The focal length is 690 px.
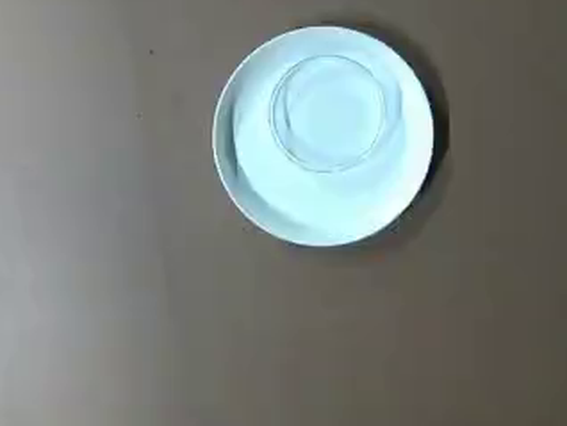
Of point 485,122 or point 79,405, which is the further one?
point 79,405

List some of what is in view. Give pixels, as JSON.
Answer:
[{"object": "clear petri dish", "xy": [332, 114]}]

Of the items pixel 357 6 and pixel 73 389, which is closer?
pixel 357 6

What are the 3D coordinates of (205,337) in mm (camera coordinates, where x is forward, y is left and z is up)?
(634, 72, -115)

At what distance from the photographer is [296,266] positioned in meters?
0.621

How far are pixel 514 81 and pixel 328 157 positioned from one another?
0.167 metres

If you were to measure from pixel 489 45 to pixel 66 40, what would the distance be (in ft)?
1.179

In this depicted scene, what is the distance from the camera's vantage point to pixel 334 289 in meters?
0.624

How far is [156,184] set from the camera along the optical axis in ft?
1.999

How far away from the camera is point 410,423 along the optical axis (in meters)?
0.645

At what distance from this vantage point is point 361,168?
1.973 ft

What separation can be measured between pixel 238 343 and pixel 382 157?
0.698ft

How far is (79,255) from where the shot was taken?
623 millimetres

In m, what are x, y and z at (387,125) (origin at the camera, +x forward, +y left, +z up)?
(0.592, -0.088, 0.074)

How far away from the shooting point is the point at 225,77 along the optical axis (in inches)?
23.30

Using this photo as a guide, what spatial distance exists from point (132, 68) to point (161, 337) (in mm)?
245

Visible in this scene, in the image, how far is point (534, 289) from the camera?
61.9 centimetres
